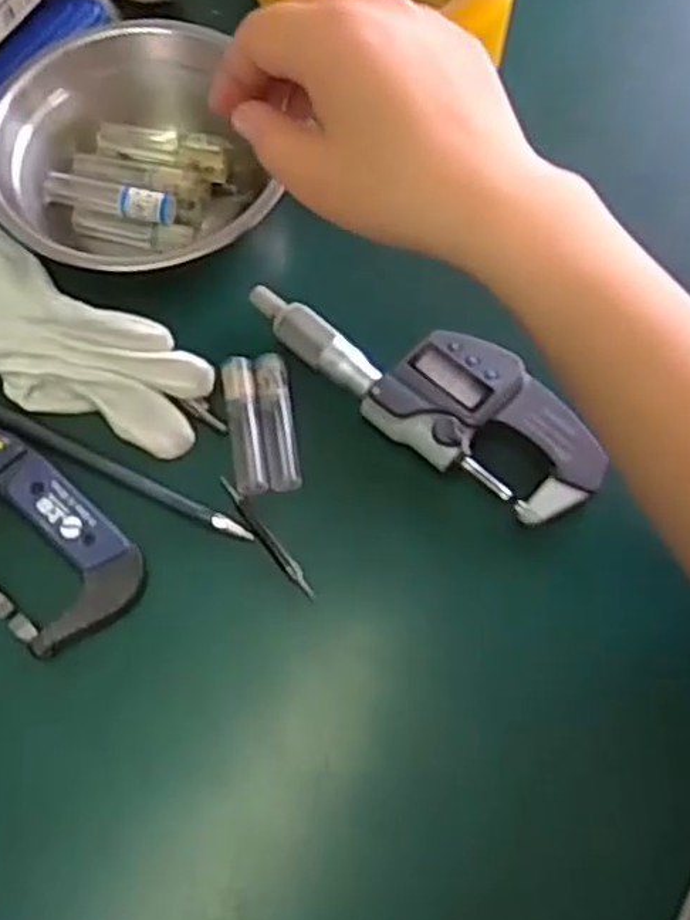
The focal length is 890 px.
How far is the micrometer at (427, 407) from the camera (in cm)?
36.3
